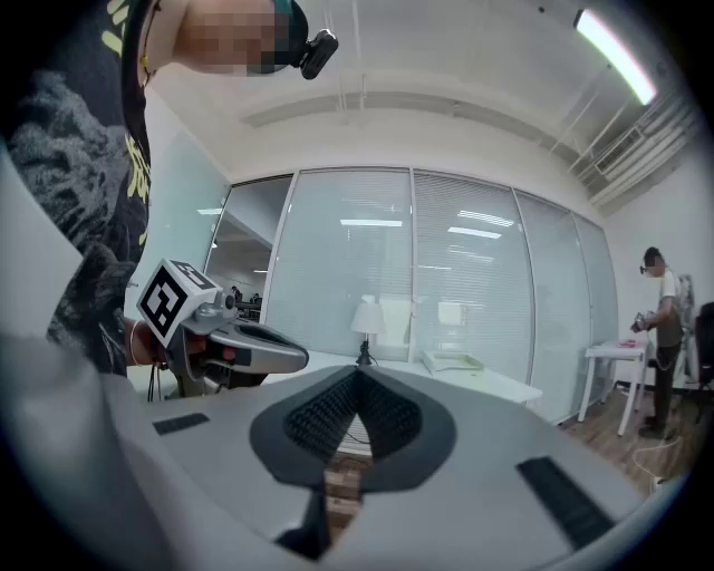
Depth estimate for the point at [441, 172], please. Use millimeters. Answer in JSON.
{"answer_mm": 1269}
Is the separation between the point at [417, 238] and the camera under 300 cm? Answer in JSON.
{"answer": true}
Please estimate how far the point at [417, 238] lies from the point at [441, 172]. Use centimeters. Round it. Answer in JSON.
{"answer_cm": 77}
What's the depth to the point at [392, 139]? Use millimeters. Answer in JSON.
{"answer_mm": 1203}
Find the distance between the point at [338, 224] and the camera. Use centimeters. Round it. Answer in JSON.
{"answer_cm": 123}
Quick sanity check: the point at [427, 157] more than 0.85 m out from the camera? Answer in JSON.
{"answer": true}
